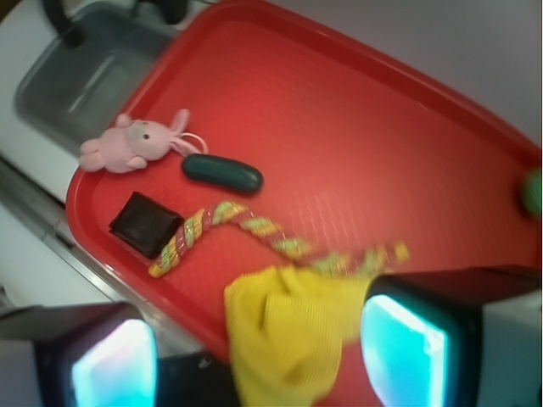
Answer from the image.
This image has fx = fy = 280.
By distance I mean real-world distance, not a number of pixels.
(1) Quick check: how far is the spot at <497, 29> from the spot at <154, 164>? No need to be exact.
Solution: 36cm
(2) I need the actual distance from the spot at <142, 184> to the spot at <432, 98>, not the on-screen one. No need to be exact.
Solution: 28cm
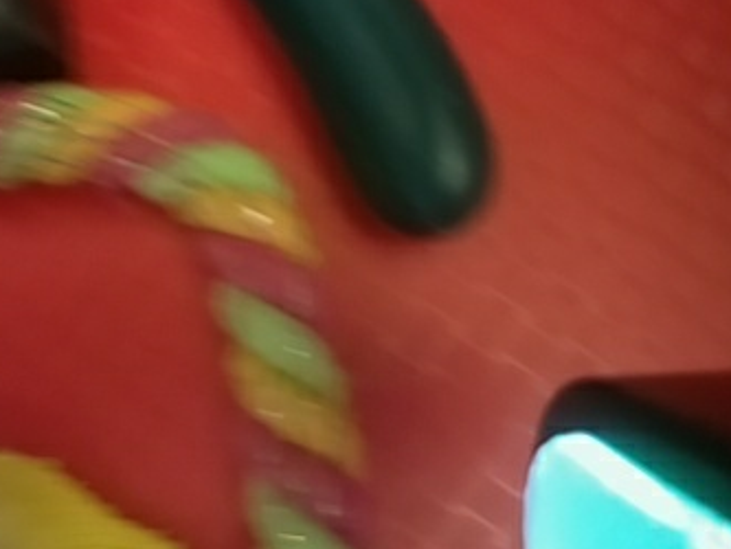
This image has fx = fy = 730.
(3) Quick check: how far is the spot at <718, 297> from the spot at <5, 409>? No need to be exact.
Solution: 13cm
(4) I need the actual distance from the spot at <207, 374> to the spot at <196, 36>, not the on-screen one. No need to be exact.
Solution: 6cm
